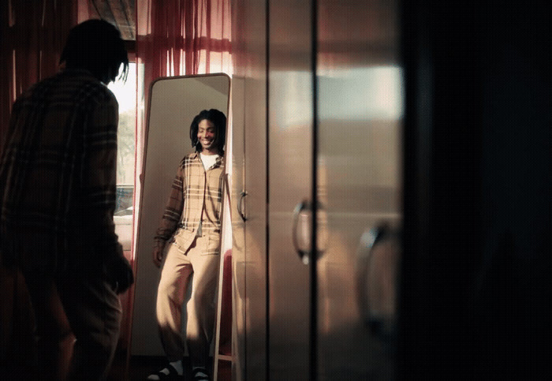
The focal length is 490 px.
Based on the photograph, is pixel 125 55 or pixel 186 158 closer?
pixel 125 55

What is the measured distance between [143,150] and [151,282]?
2.50ft

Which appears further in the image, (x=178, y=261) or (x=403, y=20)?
(x=178, y=261)

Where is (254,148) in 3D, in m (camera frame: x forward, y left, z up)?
(1.53, 0.07, 0.13)

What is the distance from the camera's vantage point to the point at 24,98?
4.45ft

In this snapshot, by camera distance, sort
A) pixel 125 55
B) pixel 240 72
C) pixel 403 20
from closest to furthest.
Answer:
pixel 403 20 → pixel 125 55 → pixel 240 72

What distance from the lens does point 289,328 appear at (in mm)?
977

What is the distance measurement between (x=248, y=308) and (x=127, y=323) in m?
1.38

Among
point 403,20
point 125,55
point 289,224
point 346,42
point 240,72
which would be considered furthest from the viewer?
point 240,72

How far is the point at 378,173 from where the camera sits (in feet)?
1.78

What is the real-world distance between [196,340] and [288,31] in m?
1.57

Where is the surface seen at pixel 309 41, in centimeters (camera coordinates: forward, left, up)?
(84, -6, 26)

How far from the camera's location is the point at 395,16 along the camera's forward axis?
1.64ft

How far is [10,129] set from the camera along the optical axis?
4.47 ft

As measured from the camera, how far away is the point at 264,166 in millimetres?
1292

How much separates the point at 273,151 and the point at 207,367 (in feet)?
4.55

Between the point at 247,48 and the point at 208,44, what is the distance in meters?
1.05

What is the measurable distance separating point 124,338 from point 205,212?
1062 mm

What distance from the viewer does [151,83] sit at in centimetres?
251

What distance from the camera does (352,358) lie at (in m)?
0.65

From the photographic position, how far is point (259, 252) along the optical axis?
1389 mm

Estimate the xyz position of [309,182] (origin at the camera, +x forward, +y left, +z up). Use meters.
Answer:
(0.83, -0.06, 0.01)
